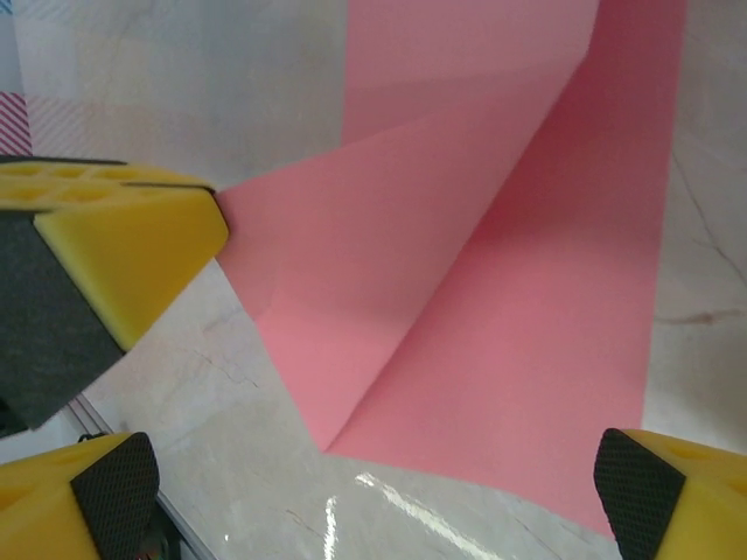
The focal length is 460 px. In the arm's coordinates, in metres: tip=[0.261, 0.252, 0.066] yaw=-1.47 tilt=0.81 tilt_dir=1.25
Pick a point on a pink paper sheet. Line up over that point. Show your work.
Pink paper sheet: at (481, 361)
Where the gripper would land: (510, 378)
Error right in the picture: about -0.009 m
Error up in the picture: about 0.004 m
Picture right, in the arm's axes = (cos(yaw), sin(yaw)) = (cos(-1.47), sin(-1.47)) = (0.101, -0.995)
Picture up, in the arm's axes = (-sin(yaw), cos(yaw)) = (0.995, 0.101)
Move = error right * picture right + error up * picture up = -0.009 * (0.101, -0.995) + 0.004 * (0.995, 0.101) = (0.003, 0.009) m
New position = tip + move = (0.261, 0.252) + (0.003, 0.009) = (0.264, 0.261) m
Distance to move = sqrt(0.003^2 + 0.009^2) = 0.009 m
Lined up already (within 0.02 m)? 0.009 < 0.02, so yes
